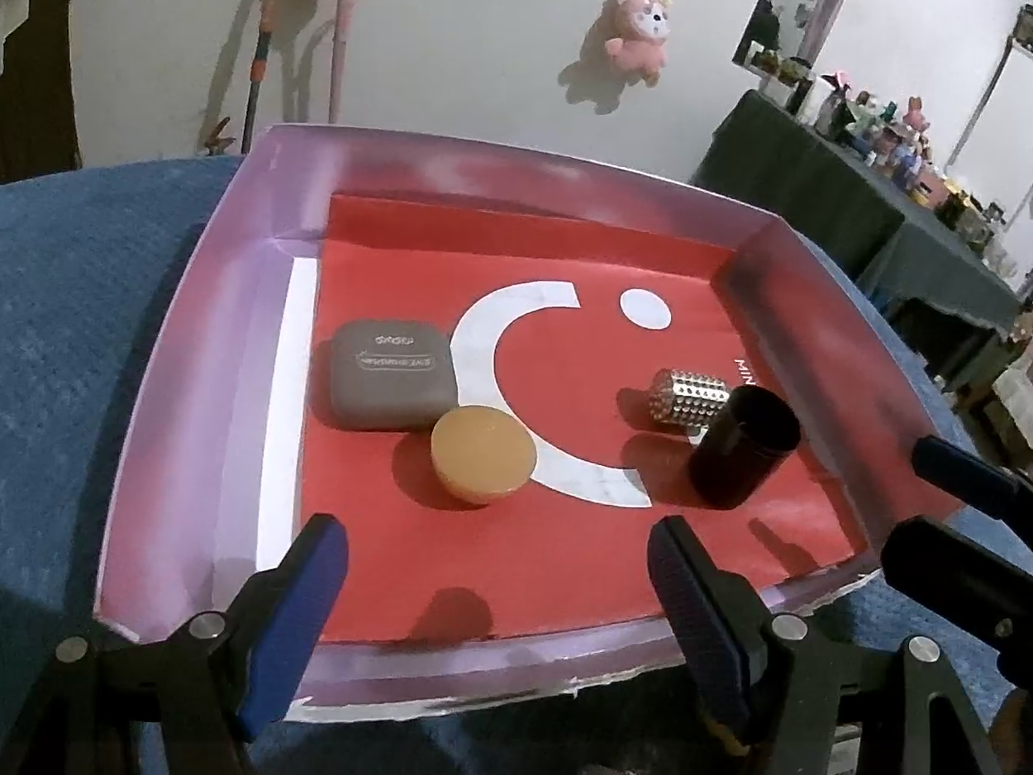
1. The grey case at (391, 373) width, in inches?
1.9 inches or so.
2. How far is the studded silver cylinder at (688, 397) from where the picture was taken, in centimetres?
Estimated at 21.9 centimetres.
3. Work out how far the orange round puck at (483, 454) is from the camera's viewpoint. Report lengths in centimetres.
Looks like 17.8 centimetres.
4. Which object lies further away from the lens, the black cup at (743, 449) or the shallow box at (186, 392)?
The black cup, I'd say.
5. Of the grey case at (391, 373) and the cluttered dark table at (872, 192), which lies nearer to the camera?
The grey case.
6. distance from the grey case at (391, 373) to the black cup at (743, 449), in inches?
About 5.5 inches apart.
